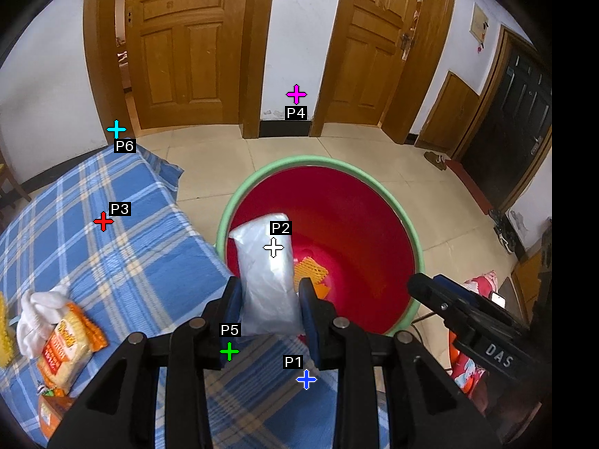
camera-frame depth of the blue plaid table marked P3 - 18 cm.
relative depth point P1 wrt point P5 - 5 cm.
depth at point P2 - 11 cm.
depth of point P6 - 92 cm.
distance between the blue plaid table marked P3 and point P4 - 124 cm.
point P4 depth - 108 cm.
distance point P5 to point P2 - 6 cm.
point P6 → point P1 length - 144 cm.
